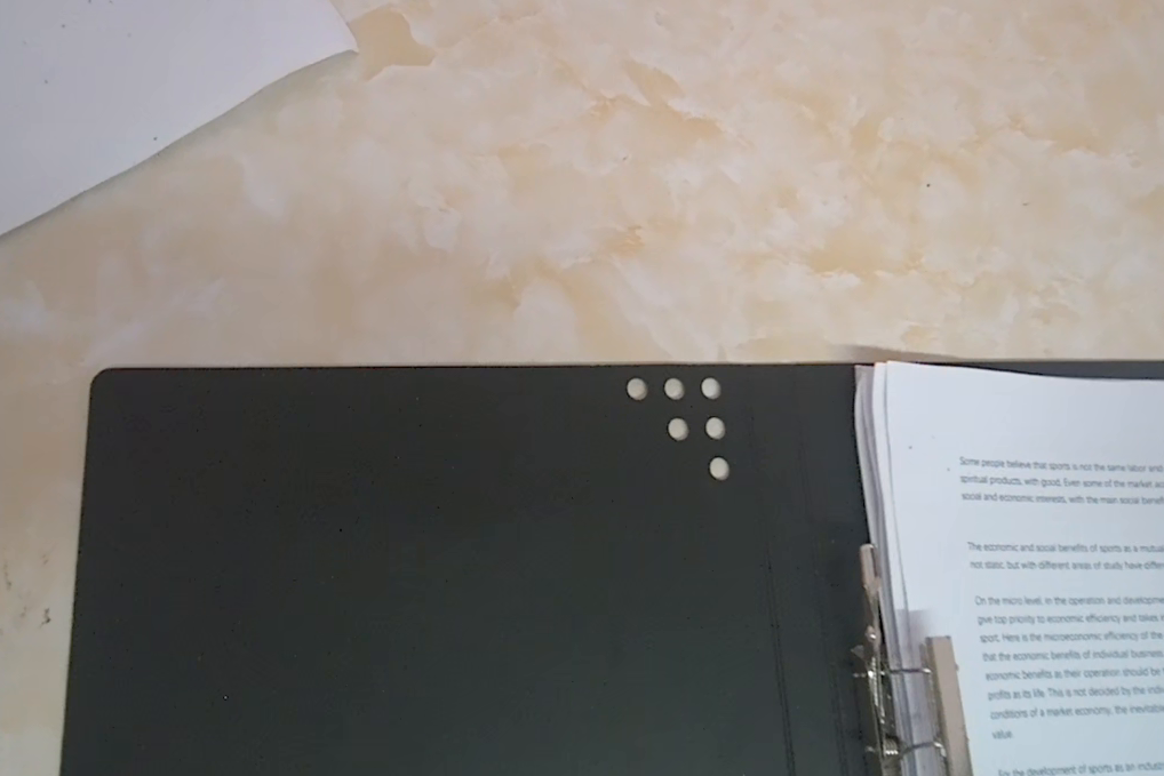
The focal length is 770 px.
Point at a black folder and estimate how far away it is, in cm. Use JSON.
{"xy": [467, 615], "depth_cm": 26.0}
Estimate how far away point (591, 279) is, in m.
0.300
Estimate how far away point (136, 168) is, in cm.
27.8
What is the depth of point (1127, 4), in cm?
39.1
